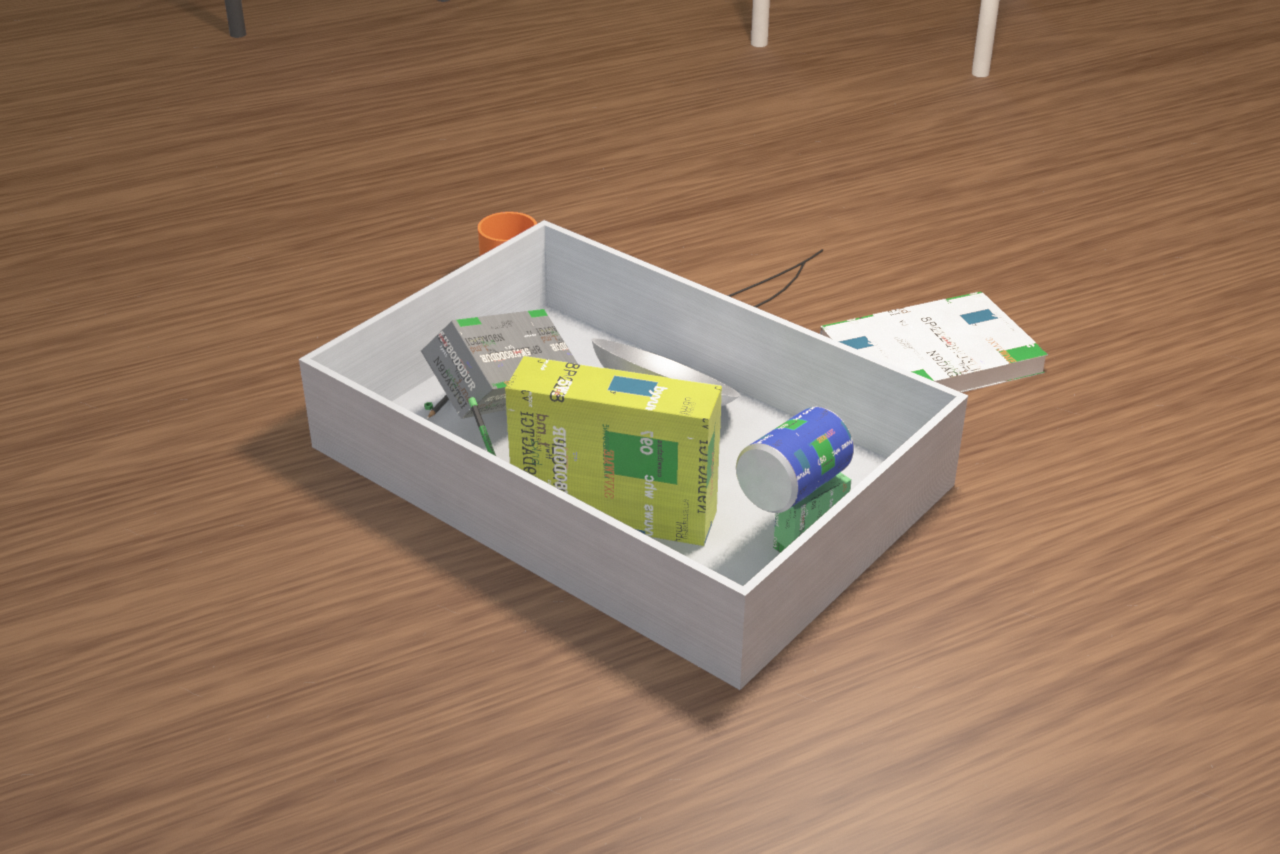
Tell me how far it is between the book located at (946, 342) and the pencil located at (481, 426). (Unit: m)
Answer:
roughly 0.60 m
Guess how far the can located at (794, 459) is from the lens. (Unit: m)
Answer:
roughly 1.53 m
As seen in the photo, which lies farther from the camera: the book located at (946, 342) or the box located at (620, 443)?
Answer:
the book
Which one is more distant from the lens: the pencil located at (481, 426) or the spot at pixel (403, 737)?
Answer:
the pencil located at (481, 426)
